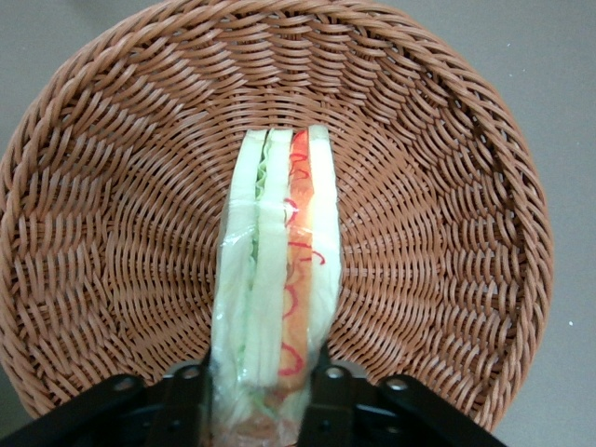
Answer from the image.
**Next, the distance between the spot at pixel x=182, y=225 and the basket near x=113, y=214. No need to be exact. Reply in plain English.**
The actual distance between the spot at pixel x=182, y=225 and the basket near x=113, y=214 is close to 4 cm.

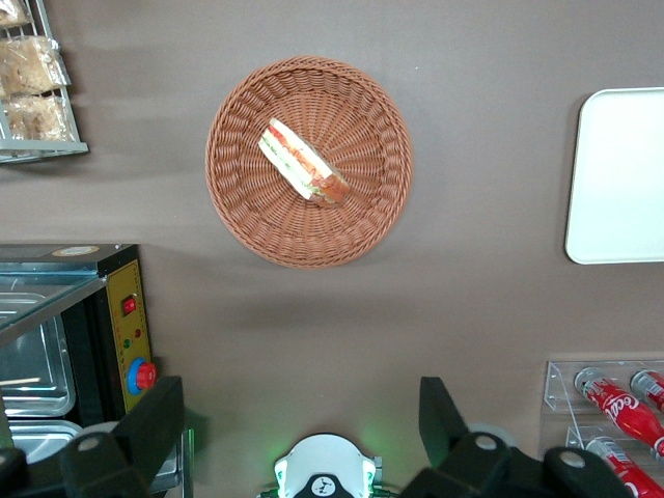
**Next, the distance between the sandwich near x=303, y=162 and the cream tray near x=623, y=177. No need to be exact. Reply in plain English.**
The actual distance between the sandwich near x=303, y=162 and the cream tray near x=623, y=177 is close to 50 cm.

